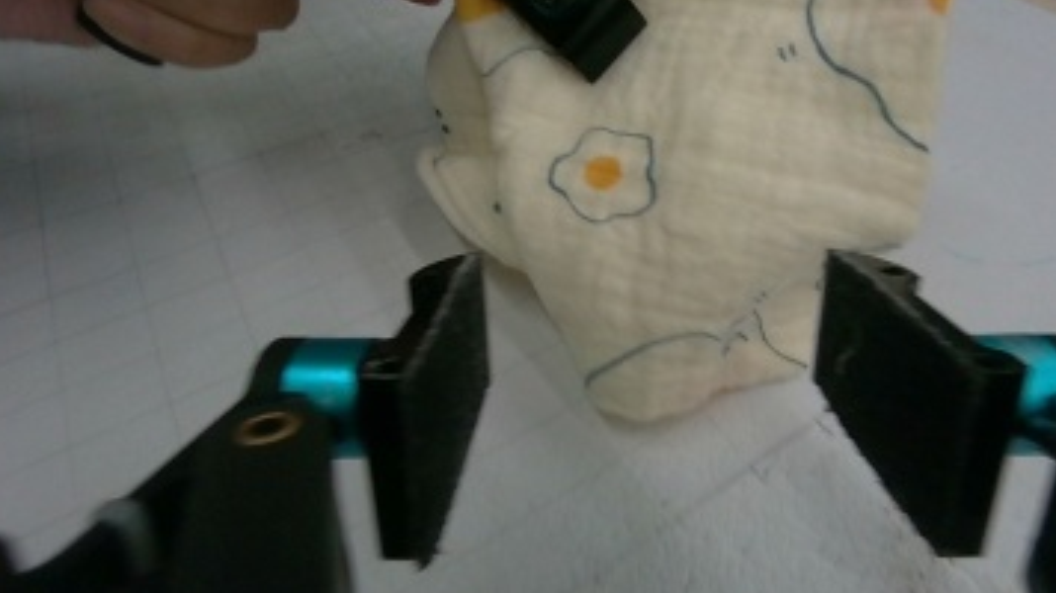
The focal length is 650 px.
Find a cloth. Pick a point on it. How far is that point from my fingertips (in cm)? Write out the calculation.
Where the fingertips would meet: at (637, 312), depth: about 11.2 cm
Cloth: at (716, 173), depth: about 15.5 cm
Forward = object depth - fingertip depth = 15.5 - 11.2 = 4.3 cm
Right of the fingertips: about 2.2 cm
Down from the fingertips: about -3.1 cm
Straight-line distance = sqrt(forward^2 + right^2 + down^2) = sqrt(4.3^2 + 2.2^2 + (-3.1)^2) = 5.7 cm
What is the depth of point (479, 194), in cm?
19.7
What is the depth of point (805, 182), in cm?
15.6
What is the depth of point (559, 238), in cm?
16.6
